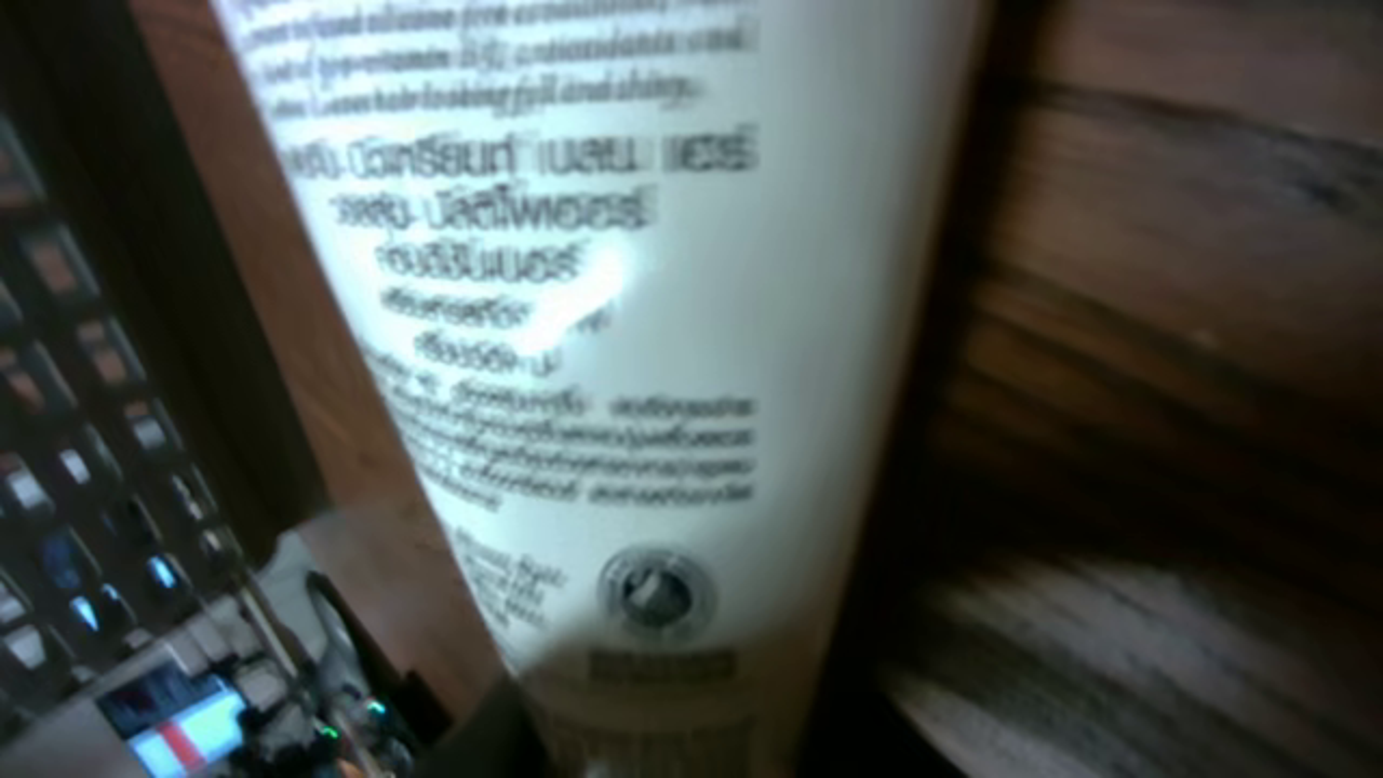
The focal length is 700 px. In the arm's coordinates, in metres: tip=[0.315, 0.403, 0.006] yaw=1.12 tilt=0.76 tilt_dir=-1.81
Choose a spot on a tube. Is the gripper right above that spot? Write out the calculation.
Tube: pixel (616, 182)
Spot straight below the gripper: (758, 576)
Gap right in the picture ≈ 0.007 m, ignoring height (the point only appears left of the landing spot because of the viewpoint)
Gap up in the picture ≈ 0.067 m
Picture right, in the arm's axes = (cos(yaw), sin(yaw)) = (cos(1.12), sin(1.12)) = (0.436, 0.900)
Picture up, in the arm's axes = (-sin(yaw), cos(yaw)) = (-0.900, 0.436)
Move = gap right × picture right + gap up × picture up = 0.007 × (0.436, 0.900) + 0.067 × (-0.900, 0.436) = (-0.057, 0.036) m
Goal = tip + move = (0.315, 0.403) + (-0.057, 0.036) = (0.258, 0.439) m
Length of the move = √((-0.057)² + 0.036²) = 0.067 m
Lined up (within 0.02 m)? 0.067 ≥ 0.02, so no
